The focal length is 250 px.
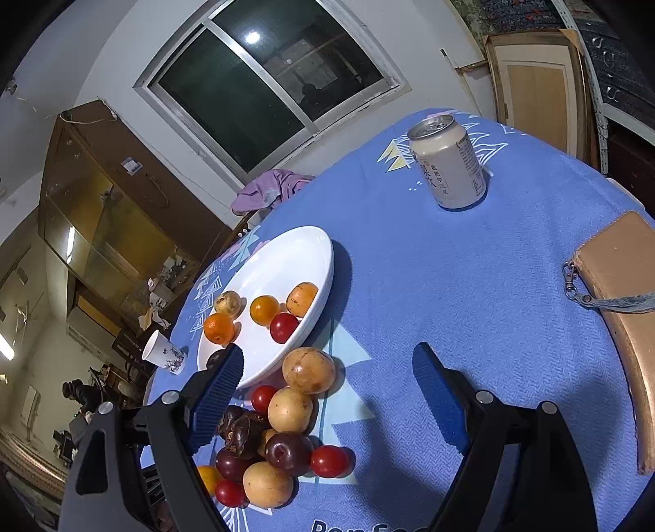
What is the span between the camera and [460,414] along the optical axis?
2.55 inches

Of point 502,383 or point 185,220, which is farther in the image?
point 185,220

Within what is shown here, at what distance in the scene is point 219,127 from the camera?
4.105 ft

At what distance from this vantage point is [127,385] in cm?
237.5

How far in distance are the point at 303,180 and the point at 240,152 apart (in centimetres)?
71.2

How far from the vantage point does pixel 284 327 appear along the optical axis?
9.70 inches

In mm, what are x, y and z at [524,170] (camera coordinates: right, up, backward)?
(213, 119, -195)

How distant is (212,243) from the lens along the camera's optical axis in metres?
1.379

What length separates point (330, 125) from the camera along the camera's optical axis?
3.990 feet

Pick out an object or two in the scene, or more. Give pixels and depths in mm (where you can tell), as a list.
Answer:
- tan pouch (626, 302)
- drink can (448, 162): 198 mm

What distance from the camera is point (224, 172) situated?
1367 millimetres

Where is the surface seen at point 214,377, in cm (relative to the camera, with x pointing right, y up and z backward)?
(-4.4, -3.7, -8.4)

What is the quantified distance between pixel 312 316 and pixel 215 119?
157.1 cm

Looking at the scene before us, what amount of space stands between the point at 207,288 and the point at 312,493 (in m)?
0.589

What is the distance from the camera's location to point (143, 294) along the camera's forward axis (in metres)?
1.550

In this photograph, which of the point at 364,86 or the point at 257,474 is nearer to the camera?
the point at 257,474

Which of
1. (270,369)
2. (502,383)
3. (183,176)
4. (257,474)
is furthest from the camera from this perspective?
(183,176)

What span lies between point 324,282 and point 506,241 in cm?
17.3
